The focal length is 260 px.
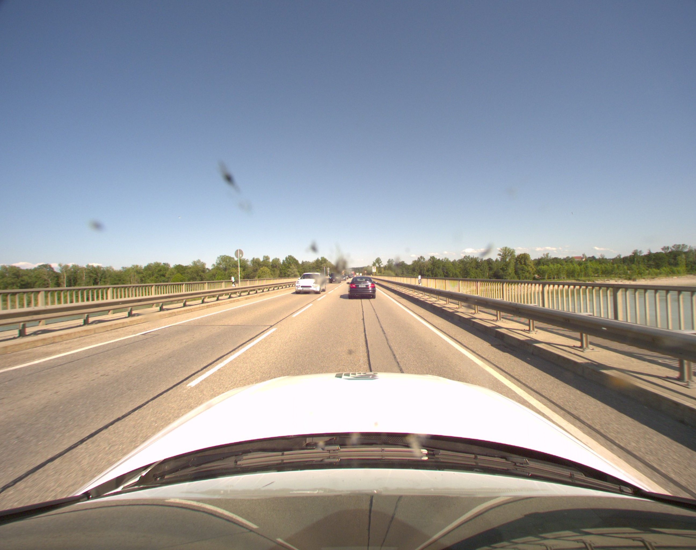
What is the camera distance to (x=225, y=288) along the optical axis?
55.2 feet

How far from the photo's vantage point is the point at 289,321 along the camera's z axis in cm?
826

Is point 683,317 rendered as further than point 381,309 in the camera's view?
No

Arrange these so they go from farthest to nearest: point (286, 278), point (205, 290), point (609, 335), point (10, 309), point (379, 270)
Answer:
1. point (379, 270)
2. point (286, 278)
3. point (205, 290)
4. point (10, 309)
5. point (609, 335)

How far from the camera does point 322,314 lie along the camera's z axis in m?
9.59

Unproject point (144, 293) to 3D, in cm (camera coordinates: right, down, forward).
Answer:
(-833, 80, 1041)

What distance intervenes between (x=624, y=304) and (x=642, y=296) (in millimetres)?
332

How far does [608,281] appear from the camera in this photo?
16.7 ft

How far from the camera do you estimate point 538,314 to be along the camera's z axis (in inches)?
199

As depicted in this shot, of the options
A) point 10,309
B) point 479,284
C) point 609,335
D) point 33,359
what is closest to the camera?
point 609,335

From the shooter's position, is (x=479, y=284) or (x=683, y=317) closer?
(x=683, y=317)

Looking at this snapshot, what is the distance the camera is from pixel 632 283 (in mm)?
4597

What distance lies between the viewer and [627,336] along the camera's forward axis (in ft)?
11.0

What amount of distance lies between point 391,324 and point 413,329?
0.87 metres

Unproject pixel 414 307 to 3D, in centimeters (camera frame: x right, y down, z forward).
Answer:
(268, 145, 1140)

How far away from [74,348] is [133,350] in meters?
1.37

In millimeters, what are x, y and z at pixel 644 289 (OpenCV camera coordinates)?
(5035, 277, 4500)

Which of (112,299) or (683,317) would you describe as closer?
(683,317)

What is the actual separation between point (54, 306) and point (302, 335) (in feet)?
23.3

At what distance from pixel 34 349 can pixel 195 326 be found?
298cm

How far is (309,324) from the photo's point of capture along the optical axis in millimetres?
7772

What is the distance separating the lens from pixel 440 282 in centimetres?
1559

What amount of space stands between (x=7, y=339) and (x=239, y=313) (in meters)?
5.48
